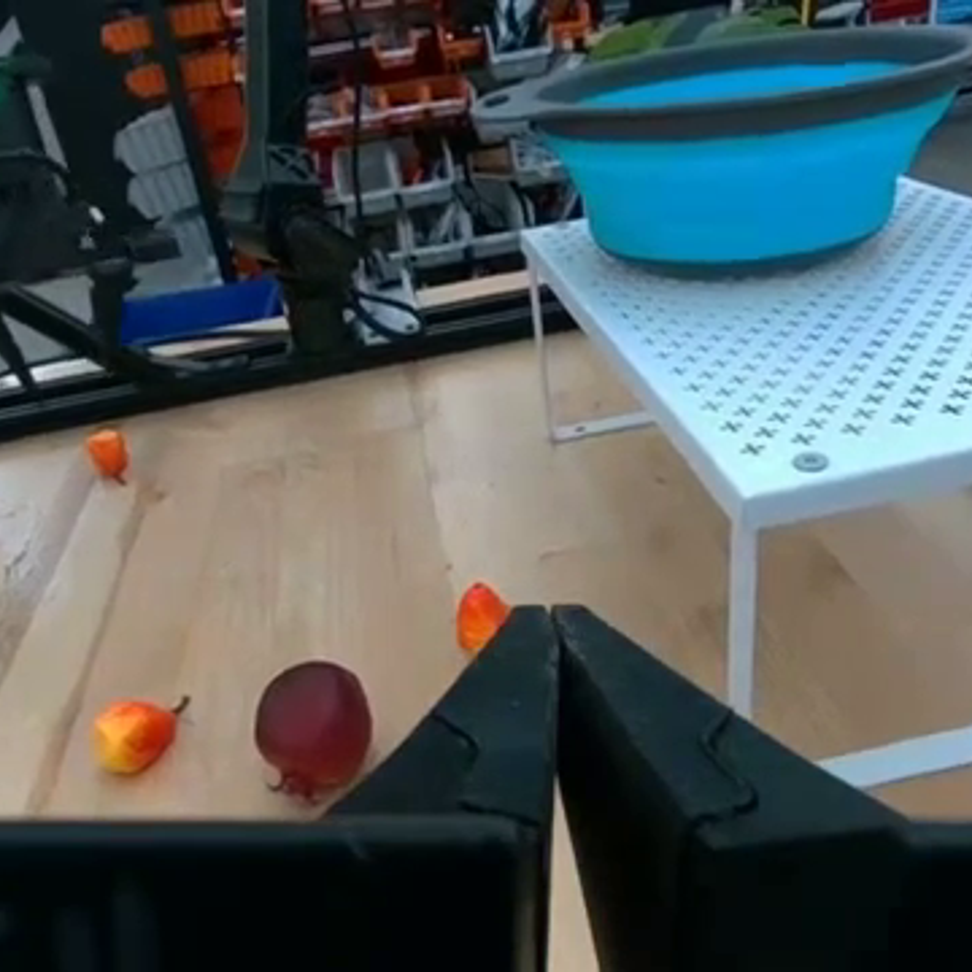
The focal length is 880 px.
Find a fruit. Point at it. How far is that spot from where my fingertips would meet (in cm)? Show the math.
Where the fingertips would meet: pixel (544, 641), depth ≈ 10.9 cm
Fruit: pixel (314, 716), depth ≈ 34.1 cm
Forward = object depth − fingertip depth = 34.1 − 10.9 = 23.2 cm
Right of the fingertips ≈ -6.7 cm
Down from the fingertips ≈ 6.9 cm
Distance = √(forward² + right² + down²) = √(23.2² + (-6.7)² + 6.9²) = 25.1 cm
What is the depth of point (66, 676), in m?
0.444
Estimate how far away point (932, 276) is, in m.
0.362
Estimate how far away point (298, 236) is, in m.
0.673
